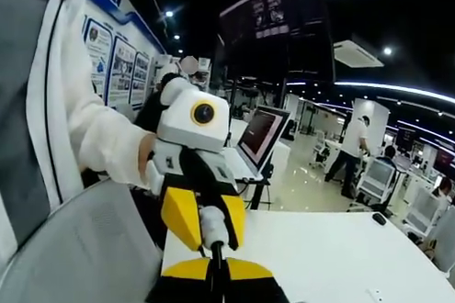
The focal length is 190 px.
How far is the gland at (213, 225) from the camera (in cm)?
13.5
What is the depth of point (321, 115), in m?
5.120
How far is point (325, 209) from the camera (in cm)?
250.7
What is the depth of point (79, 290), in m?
0.180
